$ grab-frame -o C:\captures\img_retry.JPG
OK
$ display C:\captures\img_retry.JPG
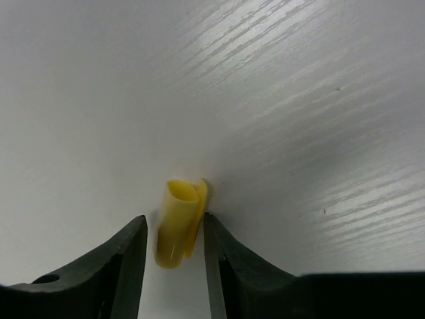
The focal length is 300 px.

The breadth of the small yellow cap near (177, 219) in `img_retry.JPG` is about 2.0 cm.
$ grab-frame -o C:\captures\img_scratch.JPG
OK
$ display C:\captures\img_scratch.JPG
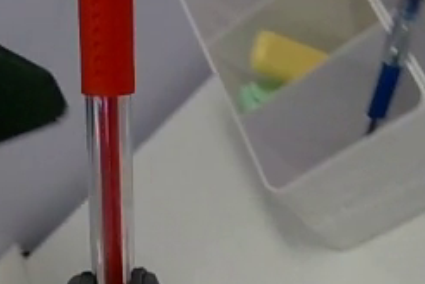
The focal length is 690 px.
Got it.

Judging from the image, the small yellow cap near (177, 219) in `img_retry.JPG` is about 4.5 cm long.
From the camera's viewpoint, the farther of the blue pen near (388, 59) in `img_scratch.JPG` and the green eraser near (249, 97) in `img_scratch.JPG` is the green eraser.
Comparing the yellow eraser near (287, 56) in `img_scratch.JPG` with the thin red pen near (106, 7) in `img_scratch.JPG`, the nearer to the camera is the thin red pen.
